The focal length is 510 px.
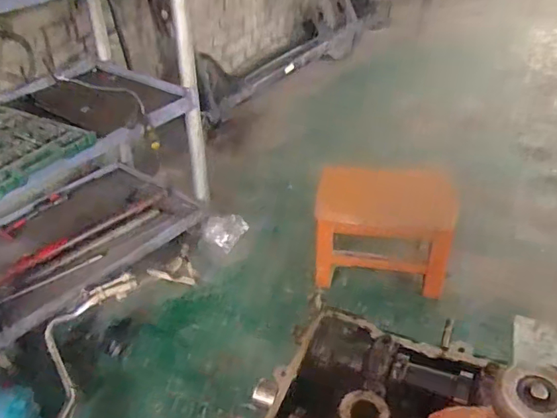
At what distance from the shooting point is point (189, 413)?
3.265 ft

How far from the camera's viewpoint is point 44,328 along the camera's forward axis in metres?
1.056

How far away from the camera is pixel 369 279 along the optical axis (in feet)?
4.321

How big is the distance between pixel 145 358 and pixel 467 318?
74.2 centimetres

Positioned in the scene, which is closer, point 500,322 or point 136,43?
point 500,322

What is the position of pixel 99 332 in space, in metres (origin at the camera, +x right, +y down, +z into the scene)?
(-0.423, 0.290, 1.118)

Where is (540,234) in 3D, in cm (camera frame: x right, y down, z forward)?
(70.0, 7.4, 149.8)

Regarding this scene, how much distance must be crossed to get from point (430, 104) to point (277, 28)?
0.831 metres

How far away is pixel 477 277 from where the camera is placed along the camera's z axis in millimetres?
1332

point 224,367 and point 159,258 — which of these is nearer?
point 224,367

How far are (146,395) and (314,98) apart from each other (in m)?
1.527

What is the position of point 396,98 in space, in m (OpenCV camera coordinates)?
(0.513, -0.498, 2.424)

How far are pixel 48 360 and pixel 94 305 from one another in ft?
0.534

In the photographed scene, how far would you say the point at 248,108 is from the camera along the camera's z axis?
6.770 ft

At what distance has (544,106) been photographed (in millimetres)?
2217

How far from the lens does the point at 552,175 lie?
1776 mm

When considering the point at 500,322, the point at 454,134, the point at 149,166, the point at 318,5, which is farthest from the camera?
the point at 318,5

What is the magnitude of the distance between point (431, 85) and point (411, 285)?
1533mm

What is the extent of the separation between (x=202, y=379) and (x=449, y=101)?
1.803 meters

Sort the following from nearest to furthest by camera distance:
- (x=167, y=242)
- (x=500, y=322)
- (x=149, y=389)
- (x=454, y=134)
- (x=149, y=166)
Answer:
1. (x=149, y=389)
2. (x=500, y=322)
3. (x=167, y=242)
4. (x=149, y=166)
5. (x=454, y=134)

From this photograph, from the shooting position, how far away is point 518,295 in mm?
1287

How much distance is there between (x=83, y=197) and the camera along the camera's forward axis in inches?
59.56
